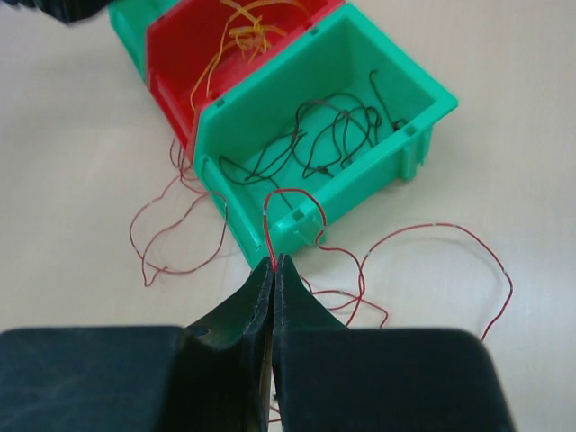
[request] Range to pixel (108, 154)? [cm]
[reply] about 39.4 cm
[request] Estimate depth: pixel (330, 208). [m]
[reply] about 0.264 m
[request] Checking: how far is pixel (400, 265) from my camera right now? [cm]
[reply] about 27.7 cm
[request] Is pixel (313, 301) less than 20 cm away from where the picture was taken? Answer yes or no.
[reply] yes
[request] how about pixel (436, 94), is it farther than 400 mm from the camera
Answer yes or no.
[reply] no
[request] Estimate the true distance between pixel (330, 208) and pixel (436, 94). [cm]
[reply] about 10.4 cm
